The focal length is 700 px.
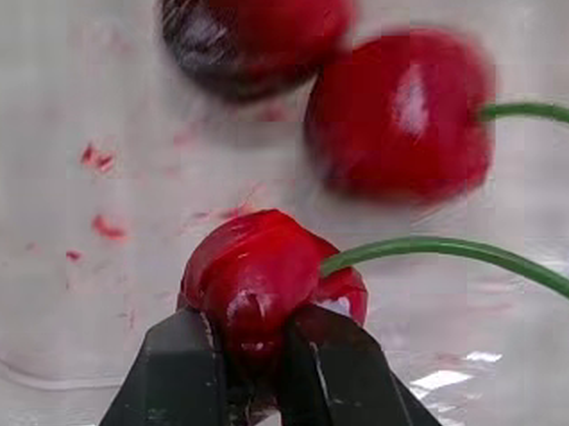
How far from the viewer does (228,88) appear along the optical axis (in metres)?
0.119

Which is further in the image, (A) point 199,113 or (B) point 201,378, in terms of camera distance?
(A) point 199,113

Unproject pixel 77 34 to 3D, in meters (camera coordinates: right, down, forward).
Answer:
(-0.036, -0.031, 0.120)

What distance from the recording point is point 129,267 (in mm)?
129

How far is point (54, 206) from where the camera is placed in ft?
0.410

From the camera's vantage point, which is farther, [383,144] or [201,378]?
[383,144]

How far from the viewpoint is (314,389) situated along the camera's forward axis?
0.241 feet

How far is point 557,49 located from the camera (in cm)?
13.3

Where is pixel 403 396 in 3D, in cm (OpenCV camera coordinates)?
(1.2, 1.9, 7.4)

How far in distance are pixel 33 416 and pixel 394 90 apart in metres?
0.089

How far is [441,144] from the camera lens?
0.369 ft

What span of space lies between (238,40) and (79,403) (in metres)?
0.075

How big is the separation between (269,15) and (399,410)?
0.204 ft

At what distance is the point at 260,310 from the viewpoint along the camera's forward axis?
9.0 cm

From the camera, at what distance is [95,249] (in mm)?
128

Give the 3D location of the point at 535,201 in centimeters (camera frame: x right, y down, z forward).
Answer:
(4.5, -0.2, 13.6)

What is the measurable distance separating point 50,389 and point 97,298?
2.1cm

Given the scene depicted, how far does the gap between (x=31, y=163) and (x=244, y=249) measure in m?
0.051

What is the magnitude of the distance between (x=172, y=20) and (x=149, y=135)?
2.1 cm

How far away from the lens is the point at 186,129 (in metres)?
0.126

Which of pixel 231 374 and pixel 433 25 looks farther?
pixel 433 25
